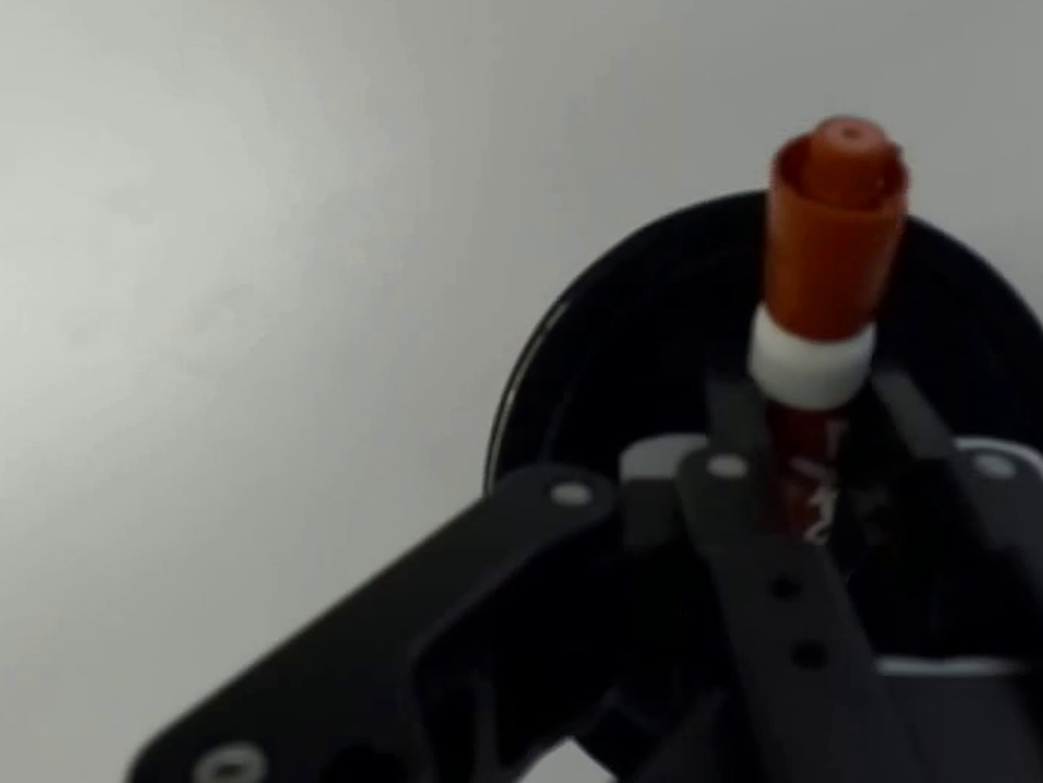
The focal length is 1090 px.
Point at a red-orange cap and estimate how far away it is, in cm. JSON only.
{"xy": [841, 179], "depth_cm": 13.2}
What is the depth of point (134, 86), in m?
0.272
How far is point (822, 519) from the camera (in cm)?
16.1
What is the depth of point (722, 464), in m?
0.127
